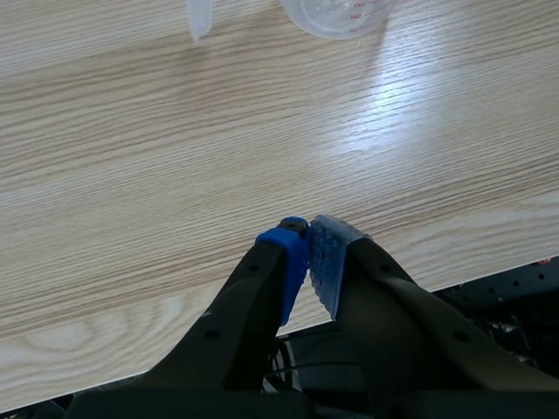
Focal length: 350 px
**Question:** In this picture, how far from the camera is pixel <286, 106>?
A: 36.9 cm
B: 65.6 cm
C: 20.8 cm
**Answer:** C

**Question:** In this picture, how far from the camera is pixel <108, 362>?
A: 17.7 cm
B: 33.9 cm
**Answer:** A

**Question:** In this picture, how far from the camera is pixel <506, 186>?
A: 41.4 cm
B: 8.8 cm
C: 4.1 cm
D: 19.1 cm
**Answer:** D

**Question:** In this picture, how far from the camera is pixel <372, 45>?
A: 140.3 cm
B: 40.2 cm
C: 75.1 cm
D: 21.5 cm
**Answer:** D

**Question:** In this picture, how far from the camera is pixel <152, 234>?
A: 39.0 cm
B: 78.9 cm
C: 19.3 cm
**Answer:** C

